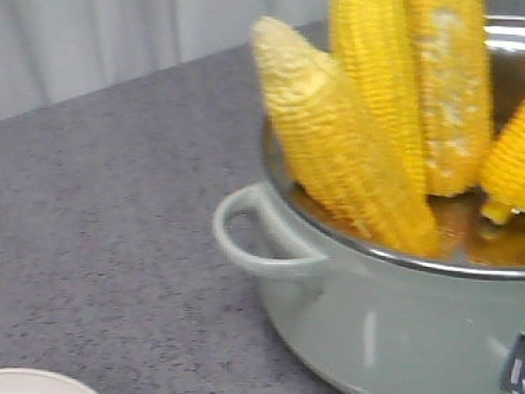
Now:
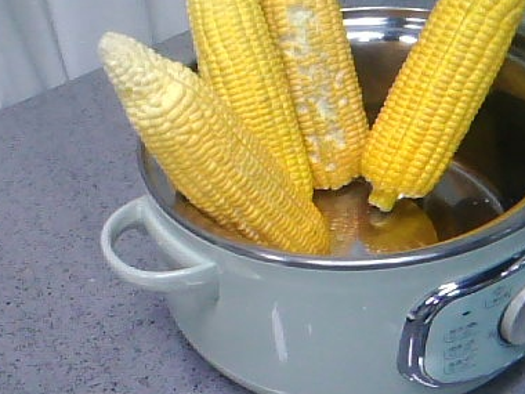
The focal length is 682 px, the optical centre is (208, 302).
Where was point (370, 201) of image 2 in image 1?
[484, 212]
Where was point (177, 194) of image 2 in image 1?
[295, 184]
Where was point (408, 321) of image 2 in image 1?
[520, 337]
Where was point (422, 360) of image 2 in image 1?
out of view
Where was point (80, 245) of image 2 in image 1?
[175, 225]
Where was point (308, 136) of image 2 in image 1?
[430, 140]
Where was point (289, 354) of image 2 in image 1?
[386, 357]
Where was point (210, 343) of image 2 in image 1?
[302, 336]
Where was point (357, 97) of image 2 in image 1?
[489, 106]
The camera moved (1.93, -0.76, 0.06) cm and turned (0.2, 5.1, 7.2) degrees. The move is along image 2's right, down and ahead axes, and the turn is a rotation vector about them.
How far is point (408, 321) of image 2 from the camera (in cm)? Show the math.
Match in image 1: (520, 337)
Lens distortion: small
With the camera's turn undone = (520, 337) rotated by (-0.2, -5.1, -7.2) degrees = (451, 304)
Disparity in x = 451 - 408 = 43 px
Pixels from centre = 451 - 208 = 243 px
Depth = (focal length · move right - pixels from centre · move ahead) / disparity = (682 · 1.93 - 243 · 0.06) / 43 = (1316.26 - 14.58) / 43 = 1301.68 / 43 = 30.3 cm
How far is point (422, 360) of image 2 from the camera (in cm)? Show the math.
Match in image 1: out of view, so can't triangulate
Estimated depth ≈ 32.7 cm
